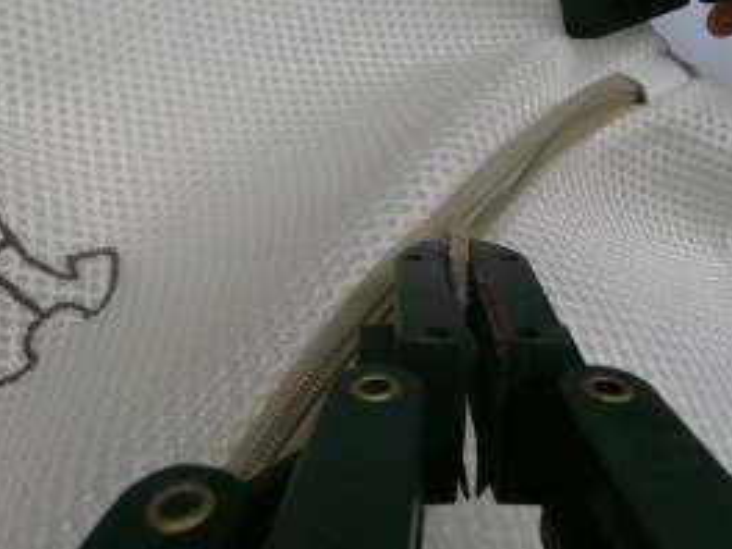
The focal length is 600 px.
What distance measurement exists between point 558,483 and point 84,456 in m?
0.087

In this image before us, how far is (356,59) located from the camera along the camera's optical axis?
21.3cm

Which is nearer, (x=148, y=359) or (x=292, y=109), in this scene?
(x=148, y=359)

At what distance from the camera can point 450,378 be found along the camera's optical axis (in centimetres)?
7.7

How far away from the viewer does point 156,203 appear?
18.5 centimetres

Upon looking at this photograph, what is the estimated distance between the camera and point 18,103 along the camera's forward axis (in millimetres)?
184

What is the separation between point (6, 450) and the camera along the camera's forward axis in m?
0.127

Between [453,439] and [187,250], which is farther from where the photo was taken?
[187,250]

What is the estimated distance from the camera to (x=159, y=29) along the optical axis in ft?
0.666

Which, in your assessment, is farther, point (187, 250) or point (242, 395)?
point (187, 250)

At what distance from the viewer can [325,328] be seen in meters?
0.119

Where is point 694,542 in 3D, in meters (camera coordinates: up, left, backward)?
(-0.022, -0.027, -0.048)

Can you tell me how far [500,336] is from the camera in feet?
0.259

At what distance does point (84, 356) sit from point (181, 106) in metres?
0.089

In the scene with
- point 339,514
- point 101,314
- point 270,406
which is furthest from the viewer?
point 101,314

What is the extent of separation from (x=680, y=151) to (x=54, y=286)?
0.603 feet

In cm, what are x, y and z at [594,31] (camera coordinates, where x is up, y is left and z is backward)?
(8.7, -8.2, -21.0)

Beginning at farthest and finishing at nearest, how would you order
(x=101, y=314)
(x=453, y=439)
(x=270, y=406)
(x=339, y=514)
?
(x=101, y=314), (x=270, y=406), (x=453, y=439), (x=339, y=514)

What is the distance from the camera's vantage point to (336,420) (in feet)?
0.220

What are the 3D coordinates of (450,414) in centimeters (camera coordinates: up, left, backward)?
(-1.8, -1.1, -7.8)

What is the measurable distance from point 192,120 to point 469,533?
0.506ft

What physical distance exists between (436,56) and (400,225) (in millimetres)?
100
